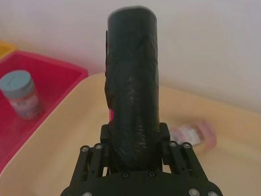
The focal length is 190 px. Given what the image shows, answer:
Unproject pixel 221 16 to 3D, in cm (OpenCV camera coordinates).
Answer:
(11.4, -10.2, 24.0)

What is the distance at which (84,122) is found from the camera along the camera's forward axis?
0.345 meters

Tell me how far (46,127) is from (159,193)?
0.677 feet

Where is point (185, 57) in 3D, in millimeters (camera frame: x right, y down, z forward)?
(86, -64, 299)

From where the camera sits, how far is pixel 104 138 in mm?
153

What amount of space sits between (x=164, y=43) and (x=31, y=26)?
0.295 meters

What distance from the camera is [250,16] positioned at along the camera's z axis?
0.226 m

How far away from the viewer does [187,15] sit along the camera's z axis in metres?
0.257

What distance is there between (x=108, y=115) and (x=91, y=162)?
228 mm

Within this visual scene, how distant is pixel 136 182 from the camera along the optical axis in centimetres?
10.8

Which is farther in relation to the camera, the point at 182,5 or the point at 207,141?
the point at 207,141

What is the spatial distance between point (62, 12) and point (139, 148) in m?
0.315

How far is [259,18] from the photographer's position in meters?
0.223

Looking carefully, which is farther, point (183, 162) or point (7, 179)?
point (7, 179)

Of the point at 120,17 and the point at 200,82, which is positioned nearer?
the point at 120,17

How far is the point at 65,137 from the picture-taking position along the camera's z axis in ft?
1.013

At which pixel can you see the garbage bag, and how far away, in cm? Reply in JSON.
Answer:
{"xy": [132, 82], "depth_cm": 14.4}

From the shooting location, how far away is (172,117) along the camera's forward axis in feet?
1.098
